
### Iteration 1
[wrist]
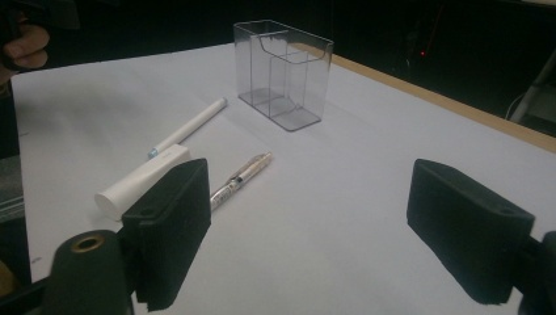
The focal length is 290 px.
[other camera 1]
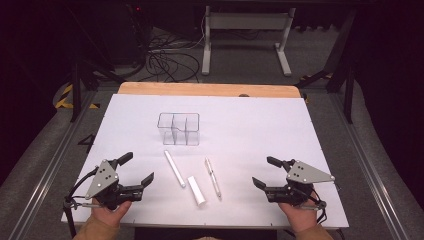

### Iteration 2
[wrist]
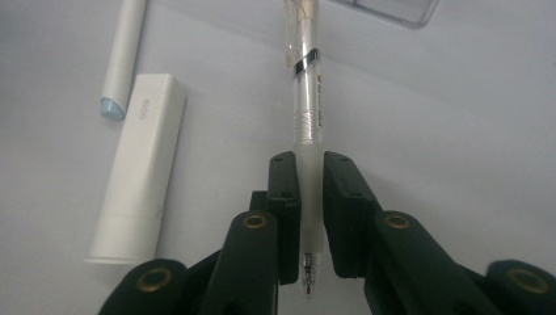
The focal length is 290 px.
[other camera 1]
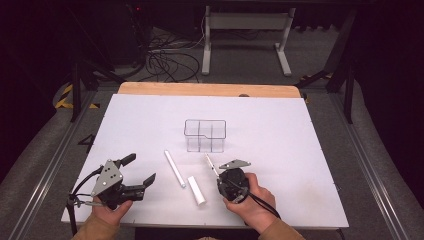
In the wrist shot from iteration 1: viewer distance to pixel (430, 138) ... 360 mm

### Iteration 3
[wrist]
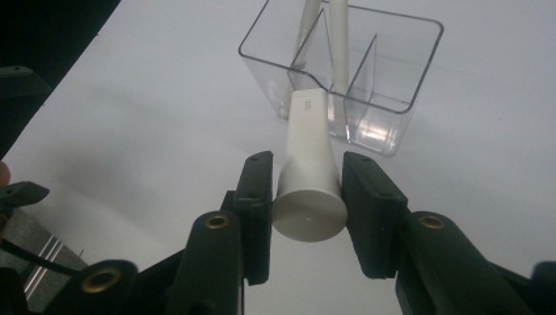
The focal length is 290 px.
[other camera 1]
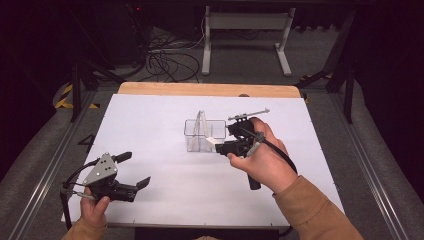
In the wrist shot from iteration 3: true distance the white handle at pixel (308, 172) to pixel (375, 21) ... 158 mm
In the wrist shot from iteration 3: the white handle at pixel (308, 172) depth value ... 91 mm
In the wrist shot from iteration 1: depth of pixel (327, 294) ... 190 mm
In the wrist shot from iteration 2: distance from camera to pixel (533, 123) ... 137 mm
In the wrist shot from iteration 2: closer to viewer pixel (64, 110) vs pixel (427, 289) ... pixel (427, 289)
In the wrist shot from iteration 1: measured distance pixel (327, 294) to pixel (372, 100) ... 332 mm
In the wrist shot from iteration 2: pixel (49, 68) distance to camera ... 171 mm
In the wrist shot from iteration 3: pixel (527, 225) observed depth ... 214 mm
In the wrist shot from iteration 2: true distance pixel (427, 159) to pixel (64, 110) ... 194 mm
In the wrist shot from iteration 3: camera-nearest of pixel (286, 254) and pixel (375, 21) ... pixel (375, 21)
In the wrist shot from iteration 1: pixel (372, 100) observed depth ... 444 mm
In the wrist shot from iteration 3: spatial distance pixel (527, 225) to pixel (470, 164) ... 58 mm
